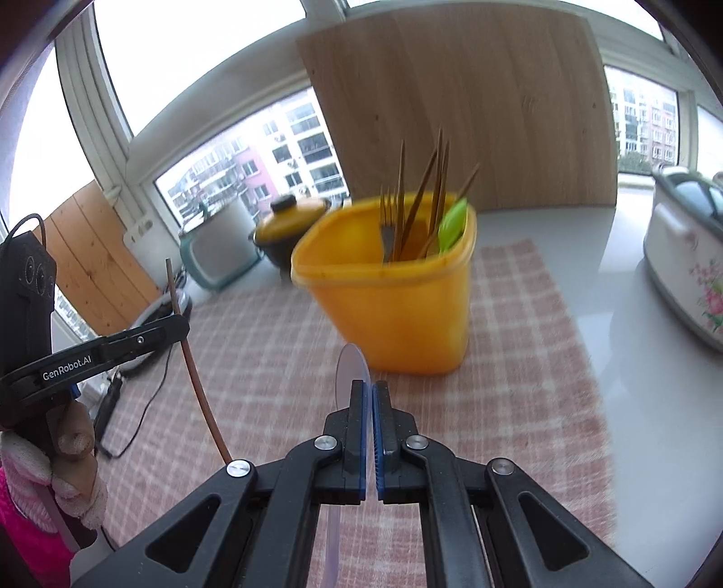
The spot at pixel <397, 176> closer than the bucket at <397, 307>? no
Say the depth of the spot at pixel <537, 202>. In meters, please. 0.414
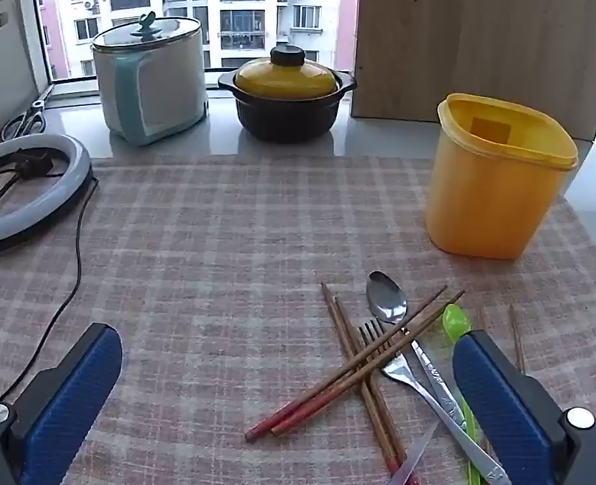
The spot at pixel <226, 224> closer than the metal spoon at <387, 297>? no
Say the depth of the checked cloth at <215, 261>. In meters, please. 0.392
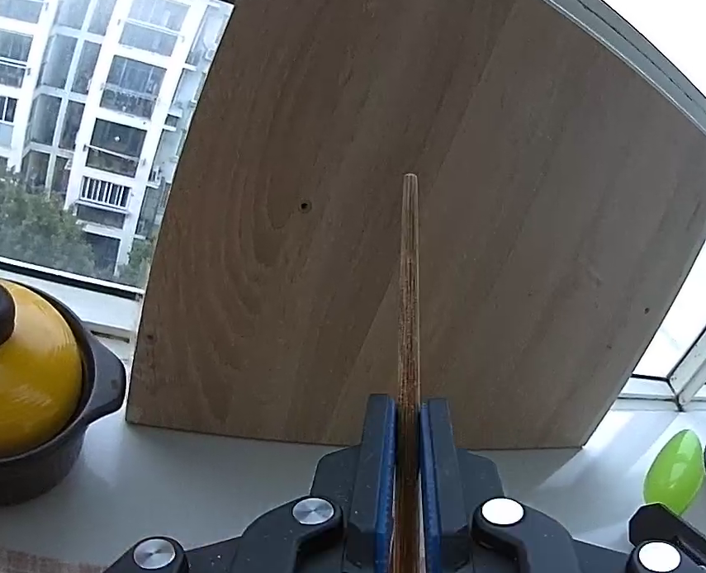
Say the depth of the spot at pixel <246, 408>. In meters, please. 0.400
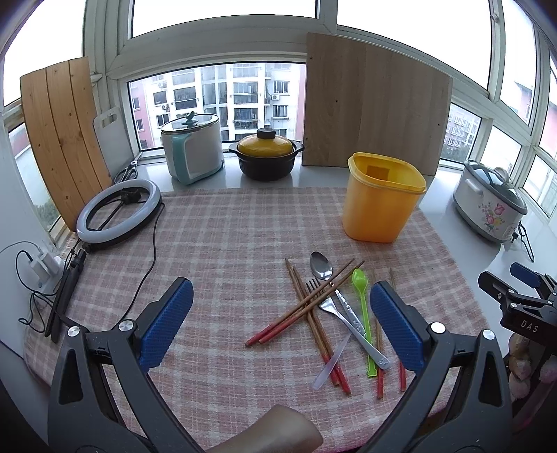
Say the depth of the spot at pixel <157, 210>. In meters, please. 0.441
